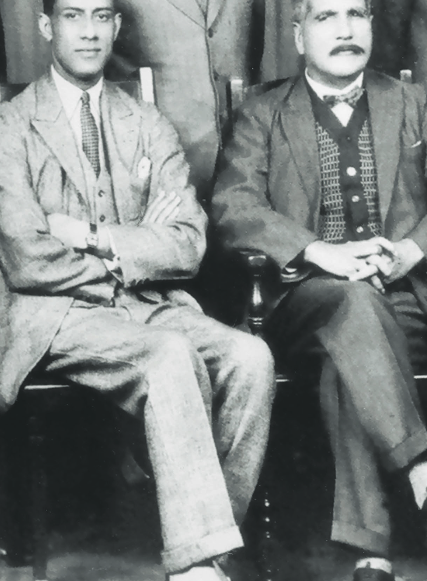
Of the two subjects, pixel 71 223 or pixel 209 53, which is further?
pixel 209 53

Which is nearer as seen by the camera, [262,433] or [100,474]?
[262,433]

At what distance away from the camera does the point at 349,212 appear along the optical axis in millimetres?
3285

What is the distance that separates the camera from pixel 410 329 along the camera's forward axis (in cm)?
318

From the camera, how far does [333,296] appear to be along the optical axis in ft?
9.81

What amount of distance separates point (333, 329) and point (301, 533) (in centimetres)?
75

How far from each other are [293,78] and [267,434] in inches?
39.7

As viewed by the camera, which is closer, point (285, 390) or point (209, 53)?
point (285, 390)

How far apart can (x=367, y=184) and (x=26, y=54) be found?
131 cm

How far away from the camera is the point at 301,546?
3415 millimetres

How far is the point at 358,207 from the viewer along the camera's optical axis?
3.28 metres

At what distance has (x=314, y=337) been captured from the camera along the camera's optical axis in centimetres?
304

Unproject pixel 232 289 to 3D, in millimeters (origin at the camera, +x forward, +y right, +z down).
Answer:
(3713, 55, -4)

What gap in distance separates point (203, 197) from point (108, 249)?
727 mm

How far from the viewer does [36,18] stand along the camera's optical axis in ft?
13.2

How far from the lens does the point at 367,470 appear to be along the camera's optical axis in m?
2.88

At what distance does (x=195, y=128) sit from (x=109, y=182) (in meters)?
0.53

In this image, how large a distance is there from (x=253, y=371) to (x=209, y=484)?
30cm

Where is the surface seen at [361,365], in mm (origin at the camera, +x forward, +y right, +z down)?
(2900, 337, 171)

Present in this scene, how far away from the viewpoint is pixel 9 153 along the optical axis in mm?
3140

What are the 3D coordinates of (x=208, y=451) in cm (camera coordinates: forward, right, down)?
(283, -1, 36)
